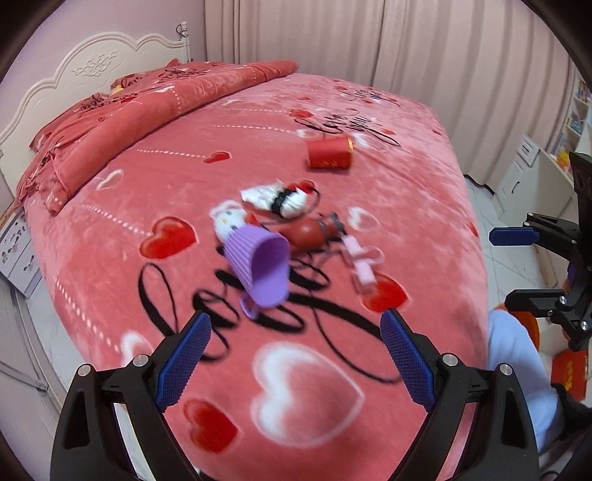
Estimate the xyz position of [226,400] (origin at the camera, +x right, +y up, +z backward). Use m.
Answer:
(-0.062, -0.135, -0.174)

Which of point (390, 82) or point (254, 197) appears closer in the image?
point (254, 197)

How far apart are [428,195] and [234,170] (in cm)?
38.5

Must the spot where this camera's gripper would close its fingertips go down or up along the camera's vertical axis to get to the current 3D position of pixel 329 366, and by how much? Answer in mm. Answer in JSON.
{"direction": "down", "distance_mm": 73}

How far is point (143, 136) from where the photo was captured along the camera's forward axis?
54.2cm

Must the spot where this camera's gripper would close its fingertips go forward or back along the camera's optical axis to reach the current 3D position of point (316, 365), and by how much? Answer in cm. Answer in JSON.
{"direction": "forward", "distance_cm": 6.9}

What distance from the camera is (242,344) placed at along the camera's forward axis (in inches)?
8.33

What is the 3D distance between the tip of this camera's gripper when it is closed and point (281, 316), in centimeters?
10.7

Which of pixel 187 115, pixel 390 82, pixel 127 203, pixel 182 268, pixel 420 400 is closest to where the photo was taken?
pixel 420 400

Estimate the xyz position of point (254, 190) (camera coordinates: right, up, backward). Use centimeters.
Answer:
(-6.0, 9.6, -33.1)

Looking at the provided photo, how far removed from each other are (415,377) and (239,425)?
16.9 centimetres

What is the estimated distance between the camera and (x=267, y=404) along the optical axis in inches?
6.83

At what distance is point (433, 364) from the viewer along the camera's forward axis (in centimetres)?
6.5

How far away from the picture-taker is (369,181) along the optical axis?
0.392 m

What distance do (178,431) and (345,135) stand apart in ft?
2.168

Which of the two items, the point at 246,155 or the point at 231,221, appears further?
the point at 246,155

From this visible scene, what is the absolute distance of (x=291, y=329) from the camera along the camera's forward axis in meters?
0.224

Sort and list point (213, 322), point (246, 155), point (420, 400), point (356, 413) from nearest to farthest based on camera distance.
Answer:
point (420, 400) < point (356, 413) < point (213, 322) < point (246, 155)

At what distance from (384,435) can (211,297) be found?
0.769ft

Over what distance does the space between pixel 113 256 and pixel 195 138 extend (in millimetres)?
392

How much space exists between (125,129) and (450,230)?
85.1cm

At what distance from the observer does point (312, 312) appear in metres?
0.237

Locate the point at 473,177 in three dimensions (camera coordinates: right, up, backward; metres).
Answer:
(1.589, 0.678, -1.460)

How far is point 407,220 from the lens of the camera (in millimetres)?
329

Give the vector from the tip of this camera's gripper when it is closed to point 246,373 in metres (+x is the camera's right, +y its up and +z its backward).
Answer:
(-0.045, -0.078, -0.062)

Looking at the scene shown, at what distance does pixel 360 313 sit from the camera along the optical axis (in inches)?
9.31
